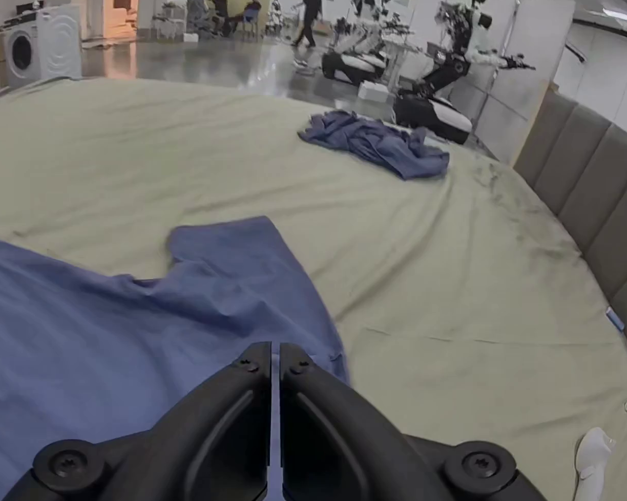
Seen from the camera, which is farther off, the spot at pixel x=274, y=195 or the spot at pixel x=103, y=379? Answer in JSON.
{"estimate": "spot at pixel x=274, y=195"}
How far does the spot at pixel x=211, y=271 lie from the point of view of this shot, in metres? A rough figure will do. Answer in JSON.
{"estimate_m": 0.29}
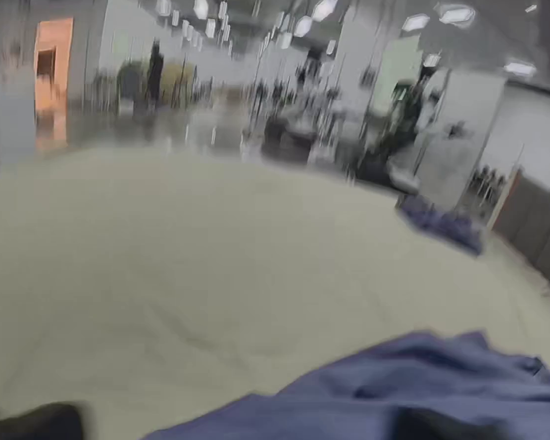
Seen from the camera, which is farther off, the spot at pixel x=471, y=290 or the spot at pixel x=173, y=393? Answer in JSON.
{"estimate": "spot at pixel x=471, y=290"}
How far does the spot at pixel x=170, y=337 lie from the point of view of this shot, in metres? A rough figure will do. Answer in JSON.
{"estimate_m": 0.21}
